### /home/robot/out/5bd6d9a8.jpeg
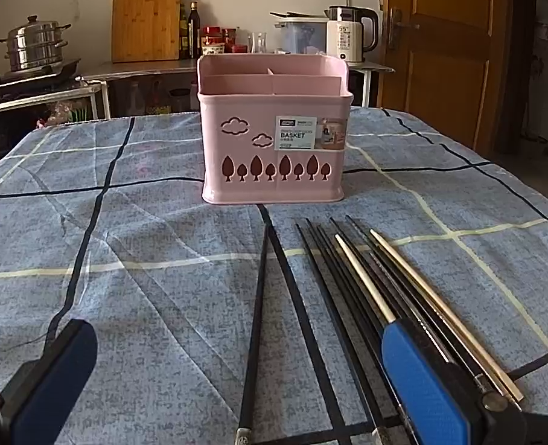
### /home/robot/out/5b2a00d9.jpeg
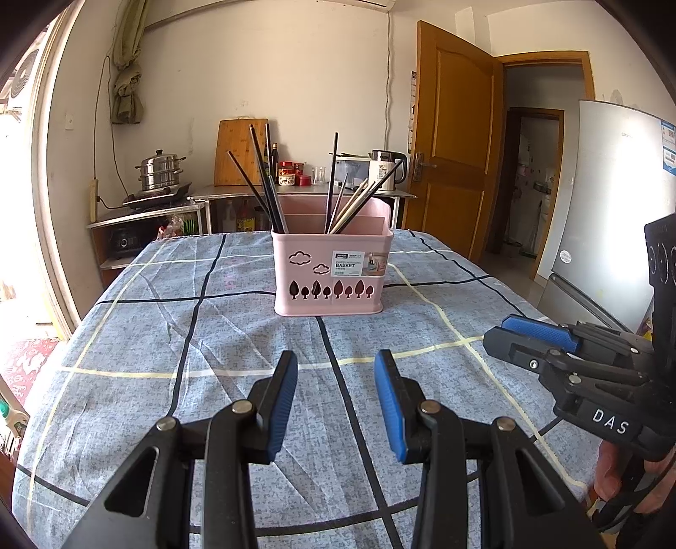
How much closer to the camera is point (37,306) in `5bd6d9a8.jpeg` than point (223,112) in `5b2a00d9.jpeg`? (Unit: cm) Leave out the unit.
101.3
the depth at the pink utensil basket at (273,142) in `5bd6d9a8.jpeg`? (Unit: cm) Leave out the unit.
34.7
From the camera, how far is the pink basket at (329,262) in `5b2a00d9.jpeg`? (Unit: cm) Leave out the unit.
30.8
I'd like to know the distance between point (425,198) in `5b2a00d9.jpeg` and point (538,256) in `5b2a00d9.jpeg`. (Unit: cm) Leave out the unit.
188.9
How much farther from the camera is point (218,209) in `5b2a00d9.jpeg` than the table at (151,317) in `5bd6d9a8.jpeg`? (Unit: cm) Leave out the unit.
115.2
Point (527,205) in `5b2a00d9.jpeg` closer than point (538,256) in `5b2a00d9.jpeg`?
No
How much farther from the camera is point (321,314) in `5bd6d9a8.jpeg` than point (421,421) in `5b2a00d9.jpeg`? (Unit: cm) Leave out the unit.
16.6
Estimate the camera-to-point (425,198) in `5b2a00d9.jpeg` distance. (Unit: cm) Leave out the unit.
148.5
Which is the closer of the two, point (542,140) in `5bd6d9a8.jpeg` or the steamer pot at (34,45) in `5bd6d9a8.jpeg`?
steamer pot at (34,45) in `5bd6d9a8.jpeg`
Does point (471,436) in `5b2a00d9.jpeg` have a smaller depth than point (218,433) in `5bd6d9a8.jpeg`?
Yes
